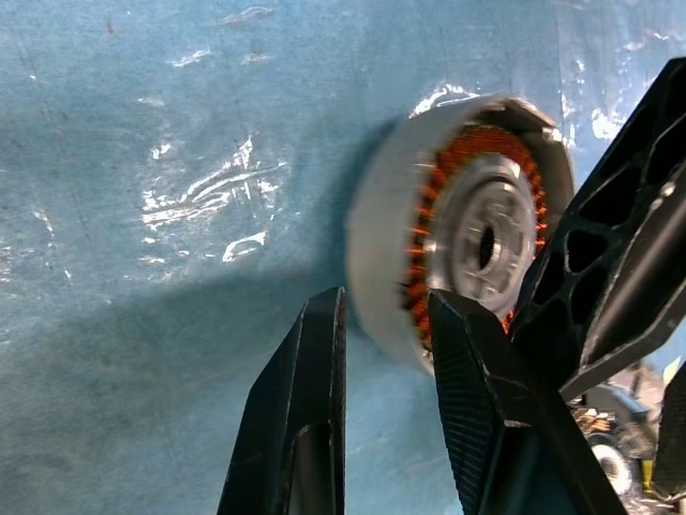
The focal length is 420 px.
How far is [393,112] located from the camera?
5.85 inches

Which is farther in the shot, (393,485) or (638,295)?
(393,485)

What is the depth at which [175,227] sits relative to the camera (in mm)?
114

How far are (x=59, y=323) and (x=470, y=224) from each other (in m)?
0.113

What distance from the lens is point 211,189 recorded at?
118mm

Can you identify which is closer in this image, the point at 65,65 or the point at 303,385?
the point at 303,385

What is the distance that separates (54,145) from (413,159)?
3.58 inches

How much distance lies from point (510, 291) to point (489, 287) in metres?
0.011

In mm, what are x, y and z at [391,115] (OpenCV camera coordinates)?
(19, -51, 148)

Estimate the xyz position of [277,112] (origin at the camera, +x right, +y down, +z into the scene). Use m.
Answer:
(-0.017, -0.044, 0.125)

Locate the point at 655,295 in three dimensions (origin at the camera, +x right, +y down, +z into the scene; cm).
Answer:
(5.5, 0.6, 7.4)

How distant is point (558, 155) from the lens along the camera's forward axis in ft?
0.513

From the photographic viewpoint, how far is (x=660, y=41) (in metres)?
0.258

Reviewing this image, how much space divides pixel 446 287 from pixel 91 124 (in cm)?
10.2

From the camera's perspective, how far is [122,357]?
0.367 ft

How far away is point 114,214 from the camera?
0.347ft

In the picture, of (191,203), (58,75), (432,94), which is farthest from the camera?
(432,94)

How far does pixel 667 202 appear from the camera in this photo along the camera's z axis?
0.071 meters

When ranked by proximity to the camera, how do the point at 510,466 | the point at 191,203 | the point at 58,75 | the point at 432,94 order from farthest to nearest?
the point at 432,94 → the point at 191,203 → the point at 58,75 → the point at 510,466

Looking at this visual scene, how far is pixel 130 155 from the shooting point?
0.106m

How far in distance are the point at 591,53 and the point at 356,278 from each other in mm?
188

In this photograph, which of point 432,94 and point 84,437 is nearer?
point 84,437

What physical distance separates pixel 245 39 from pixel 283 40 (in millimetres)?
12
